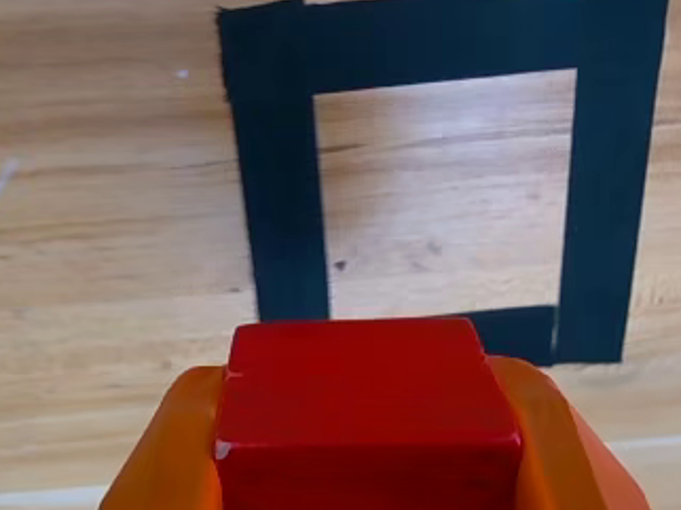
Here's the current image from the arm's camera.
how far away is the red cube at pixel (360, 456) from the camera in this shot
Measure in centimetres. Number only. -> 10.5
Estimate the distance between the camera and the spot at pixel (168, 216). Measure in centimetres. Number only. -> 21.0
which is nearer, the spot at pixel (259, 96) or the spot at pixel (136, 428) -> spot at pixel (259, 96)
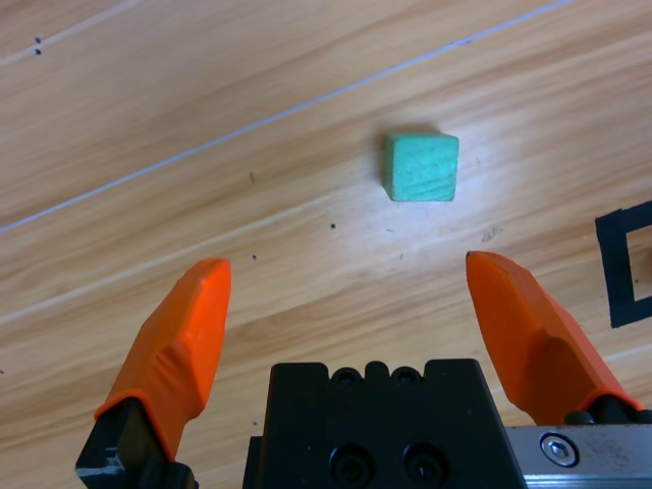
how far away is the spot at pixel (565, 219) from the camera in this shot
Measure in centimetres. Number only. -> 30.3
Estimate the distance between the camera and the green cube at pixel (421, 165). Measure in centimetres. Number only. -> 25.0
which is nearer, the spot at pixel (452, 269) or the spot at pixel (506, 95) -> spot at pixel (506, 95)
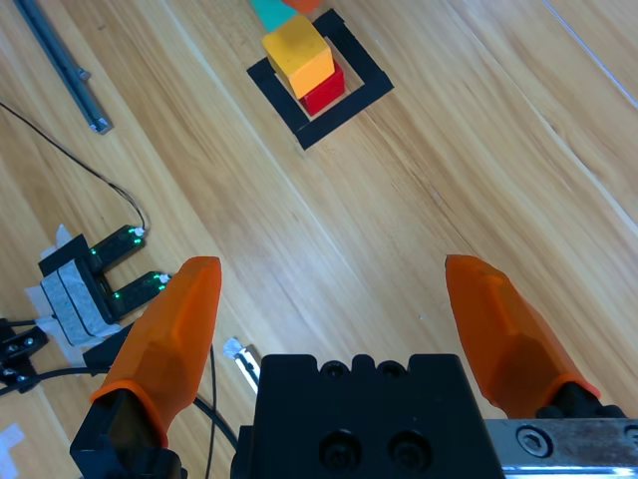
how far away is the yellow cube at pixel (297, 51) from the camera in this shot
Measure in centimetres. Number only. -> 29.9
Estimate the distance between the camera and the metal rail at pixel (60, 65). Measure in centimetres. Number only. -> 38.9
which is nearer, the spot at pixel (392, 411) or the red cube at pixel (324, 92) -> spot at pixel (392, 411)
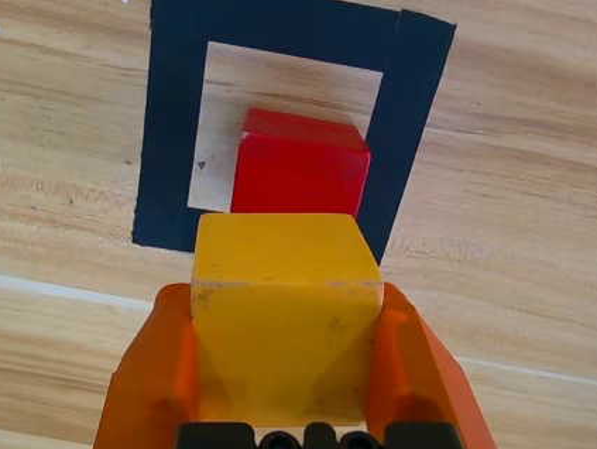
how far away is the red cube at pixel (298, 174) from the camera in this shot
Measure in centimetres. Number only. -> 17.2
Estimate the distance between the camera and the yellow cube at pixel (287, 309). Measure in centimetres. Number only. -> 12.3
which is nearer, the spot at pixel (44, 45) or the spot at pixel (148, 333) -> spot at pixel (148, 333)
